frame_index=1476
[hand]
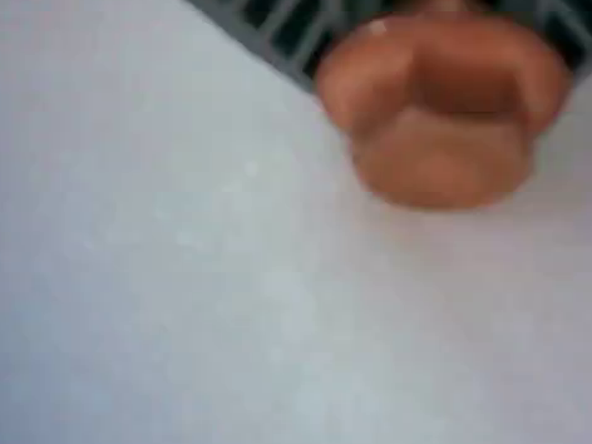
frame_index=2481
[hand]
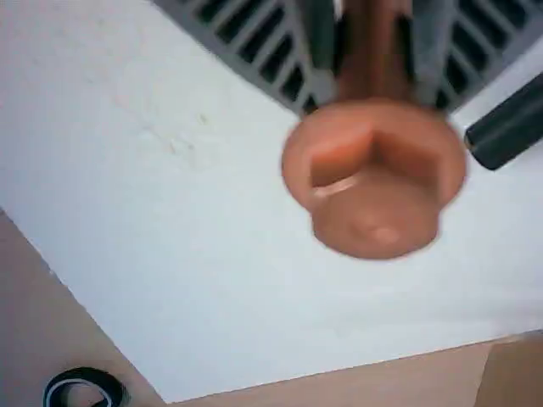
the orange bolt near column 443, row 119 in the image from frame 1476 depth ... 7 cm
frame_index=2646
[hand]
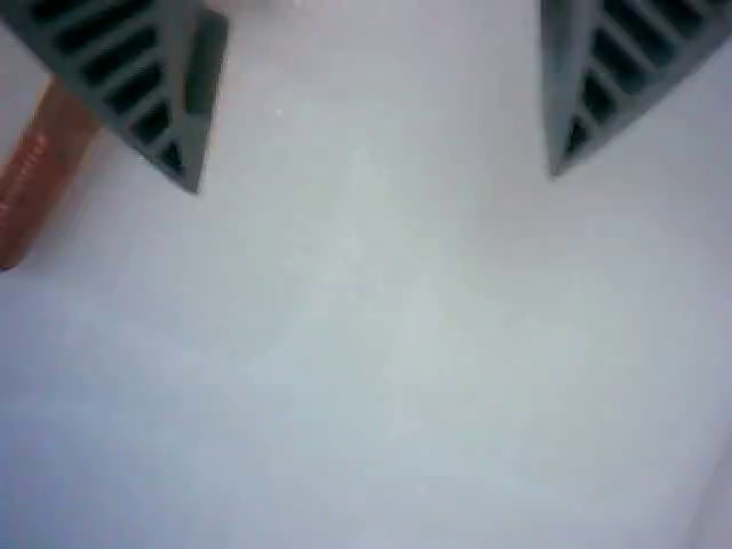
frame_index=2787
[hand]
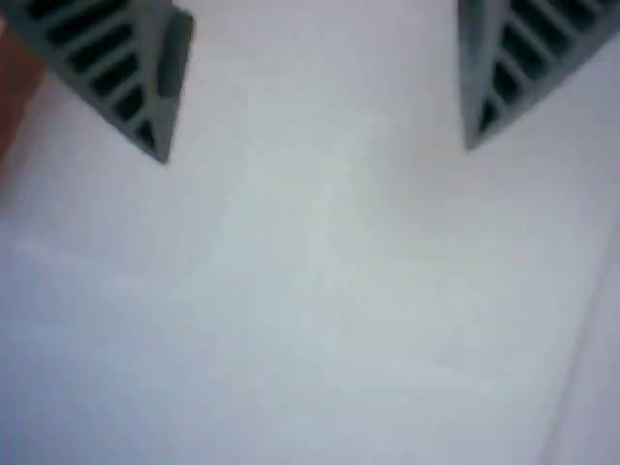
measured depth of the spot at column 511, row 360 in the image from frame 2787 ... 19 cm
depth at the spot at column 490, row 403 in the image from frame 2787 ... 18 cm
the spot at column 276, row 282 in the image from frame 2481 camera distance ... 29 cm
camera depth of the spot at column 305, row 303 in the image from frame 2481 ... 29 cm
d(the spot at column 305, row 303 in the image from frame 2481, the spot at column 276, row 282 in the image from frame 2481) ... 3 cm
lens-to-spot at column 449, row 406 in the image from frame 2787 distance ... 18 cm
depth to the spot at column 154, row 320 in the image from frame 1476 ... 16 cm
